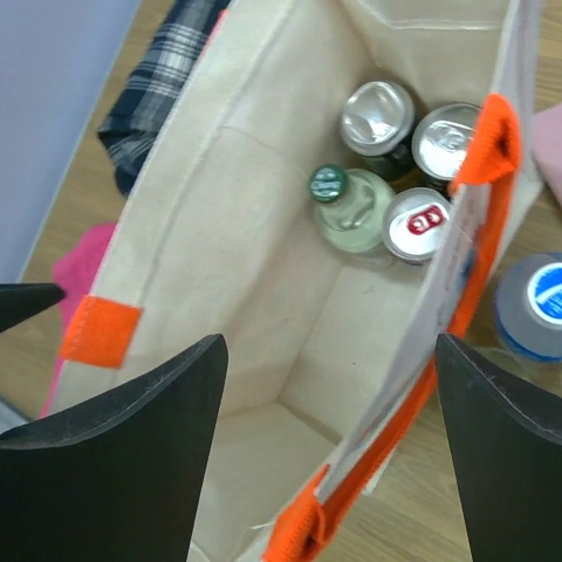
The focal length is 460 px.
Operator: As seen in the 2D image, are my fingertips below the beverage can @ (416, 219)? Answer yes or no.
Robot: yes
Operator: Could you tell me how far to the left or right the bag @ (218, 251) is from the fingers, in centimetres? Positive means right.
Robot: -7.9
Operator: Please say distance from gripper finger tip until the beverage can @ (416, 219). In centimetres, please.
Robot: 18.8
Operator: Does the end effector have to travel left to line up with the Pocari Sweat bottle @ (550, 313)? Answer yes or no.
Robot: no
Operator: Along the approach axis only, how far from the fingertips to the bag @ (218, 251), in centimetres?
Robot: 13.3
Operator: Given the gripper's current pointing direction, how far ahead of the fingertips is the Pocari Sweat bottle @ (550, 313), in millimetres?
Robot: 46
